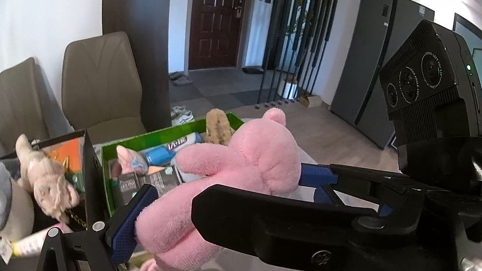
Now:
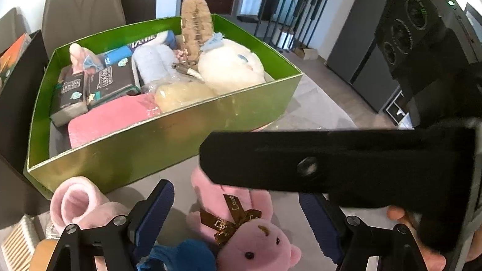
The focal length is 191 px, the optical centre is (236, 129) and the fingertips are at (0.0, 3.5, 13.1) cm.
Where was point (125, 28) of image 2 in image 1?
[160, 131]
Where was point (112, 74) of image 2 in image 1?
[162, 180]
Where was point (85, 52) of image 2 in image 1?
[131, 153]
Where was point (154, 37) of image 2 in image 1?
[185, 140]
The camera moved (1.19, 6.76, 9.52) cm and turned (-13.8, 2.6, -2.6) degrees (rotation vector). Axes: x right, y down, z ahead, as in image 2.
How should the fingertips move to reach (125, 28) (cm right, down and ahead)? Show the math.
Match in image 1: (160, 131)
Lens distortion: too large to triangulate
Depth ≈ 21.5 cm
Right of the camera ≈ -16.2 cm
Down from the camera ≈ -14.7 cm
Offset = (right, down, depth) − fingertips = (-16.2, -14.7, 21.5) − (0.0, 3.5, 13.1) = (-16.2, -18.2, 8.4) cm
Between the fingers? no
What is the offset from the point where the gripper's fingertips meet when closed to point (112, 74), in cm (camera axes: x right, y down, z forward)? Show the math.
Match in image 1: (162, 180)
Lens distortion: too large to triangulate
Depth ≈ 17.3 cm
Right of the camera ≈ -13.7 cm
Down from the camera ≈ -6.1 cm
Offset = (right, down, depth) − fingertips = (-13.7, -6.1, 17.3) − (0.0, 3.5, 13.1) = (-13.7, -9.6, 4.2) cm
Between the fingers? no
